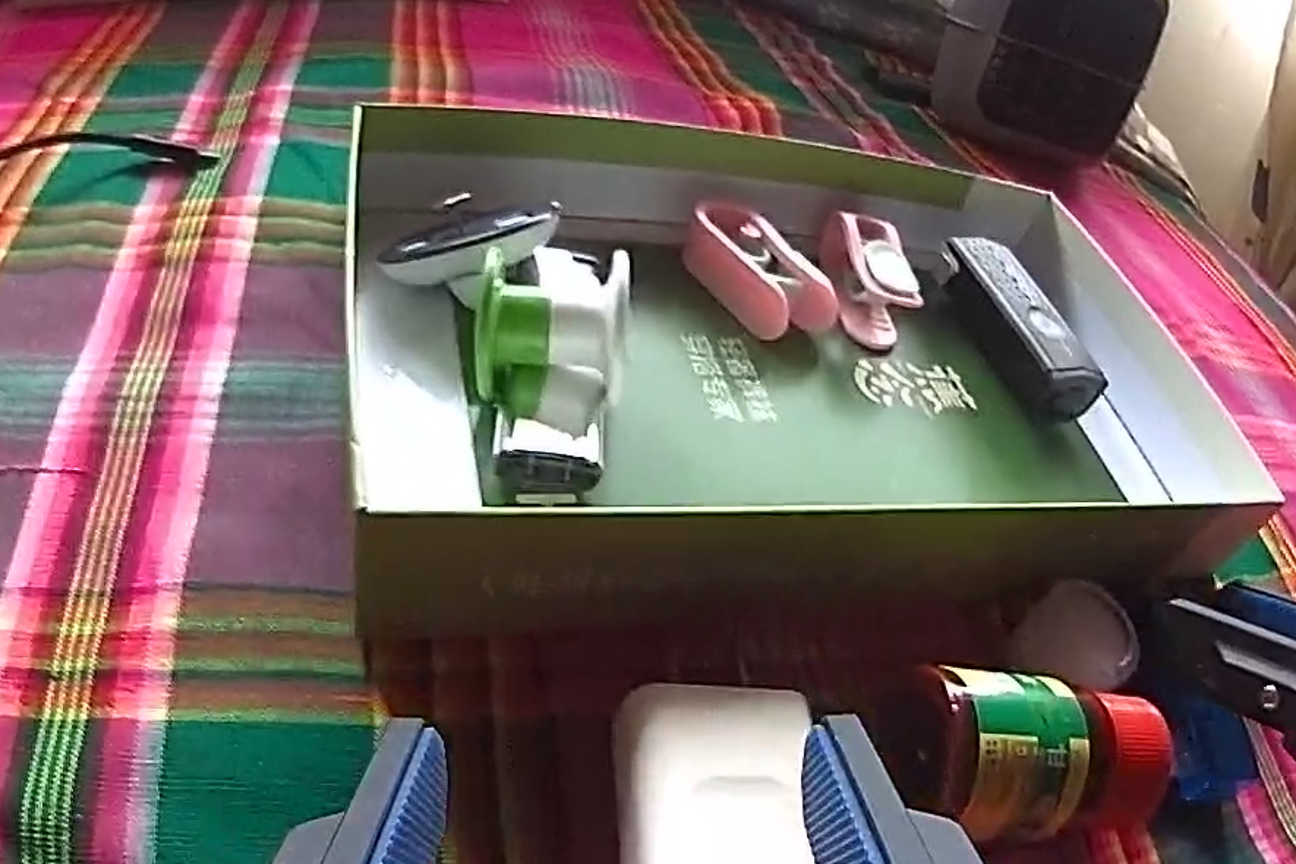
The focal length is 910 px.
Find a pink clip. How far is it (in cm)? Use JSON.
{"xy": [737, 254], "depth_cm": 23.7}
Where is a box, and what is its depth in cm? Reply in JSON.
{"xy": [876, 479], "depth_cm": 21.7}
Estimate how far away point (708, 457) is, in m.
0.21
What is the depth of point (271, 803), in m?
0.14
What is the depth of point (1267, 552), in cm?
24.5
